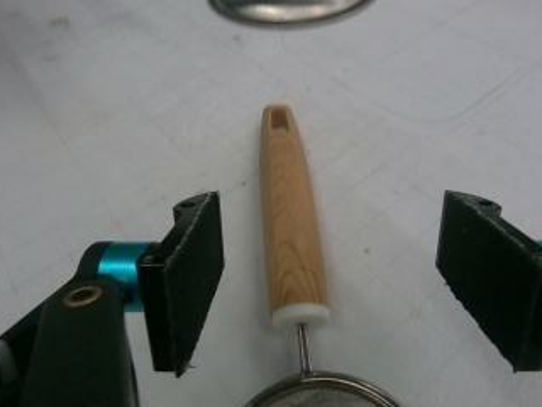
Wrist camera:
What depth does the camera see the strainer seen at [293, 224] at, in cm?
About 14.3cm.
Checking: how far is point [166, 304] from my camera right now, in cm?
I'd say 6.7cm.
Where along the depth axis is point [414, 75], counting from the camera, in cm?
Looks like 22.4cm.
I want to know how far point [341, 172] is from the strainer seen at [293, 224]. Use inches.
roughly 2.1in
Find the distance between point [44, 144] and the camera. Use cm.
The camera is 22.1cm from point [44, 144].
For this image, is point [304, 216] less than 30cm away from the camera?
Yes.
